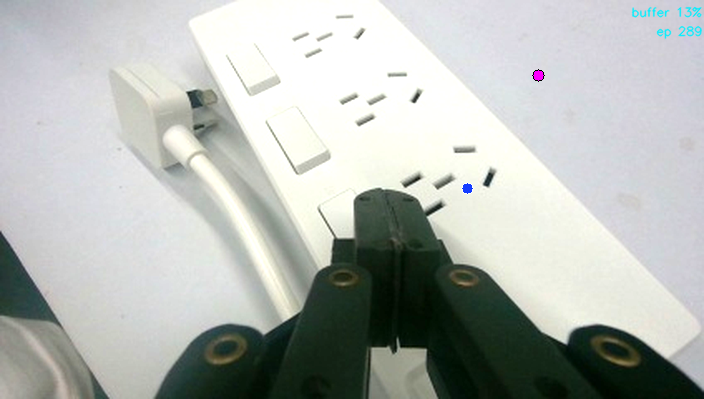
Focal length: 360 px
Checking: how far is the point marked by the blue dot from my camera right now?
122 mm
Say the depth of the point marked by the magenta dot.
176 mm
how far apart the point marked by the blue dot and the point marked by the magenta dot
95 mm
